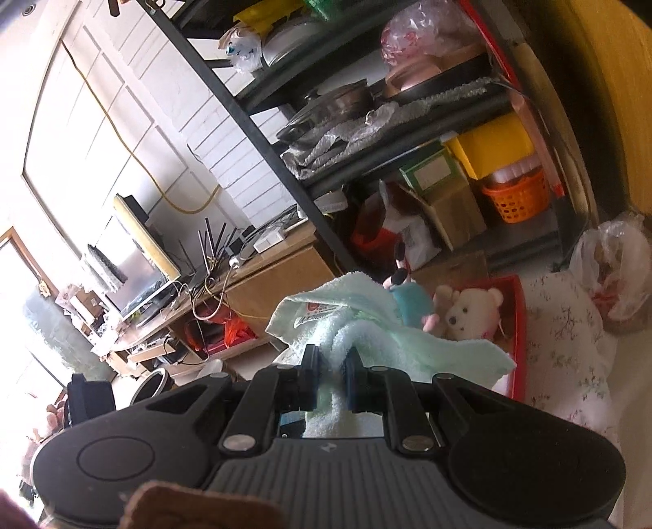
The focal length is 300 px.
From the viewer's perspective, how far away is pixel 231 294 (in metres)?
0.96

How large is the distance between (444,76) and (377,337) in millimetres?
554

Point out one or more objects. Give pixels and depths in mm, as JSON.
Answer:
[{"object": "pale green towel", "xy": [367, 337], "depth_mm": 128}, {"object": "box", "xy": [519, 326], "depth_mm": 294}, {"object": "white teddy bear", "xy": [472, 313], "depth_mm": 359}]

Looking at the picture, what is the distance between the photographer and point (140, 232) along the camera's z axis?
1.14m

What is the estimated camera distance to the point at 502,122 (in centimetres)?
53.0

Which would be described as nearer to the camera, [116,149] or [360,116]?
[360,116]

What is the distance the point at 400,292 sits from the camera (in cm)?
36.1

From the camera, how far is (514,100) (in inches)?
16.54

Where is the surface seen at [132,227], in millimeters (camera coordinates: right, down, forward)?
(-865, -243, 1131)

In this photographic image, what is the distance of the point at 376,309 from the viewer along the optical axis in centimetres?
13.8

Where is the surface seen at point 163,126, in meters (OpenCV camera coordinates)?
(-0.700, -0.663, 1.028)

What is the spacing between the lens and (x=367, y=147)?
586mm

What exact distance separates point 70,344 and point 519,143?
411.6 cm

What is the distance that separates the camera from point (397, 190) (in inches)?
31.54

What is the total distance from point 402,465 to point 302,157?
2.188ft

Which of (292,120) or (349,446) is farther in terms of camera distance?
(292,120)

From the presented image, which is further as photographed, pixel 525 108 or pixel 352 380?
pixel 525 108

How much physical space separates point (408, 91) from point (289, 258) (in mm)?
518
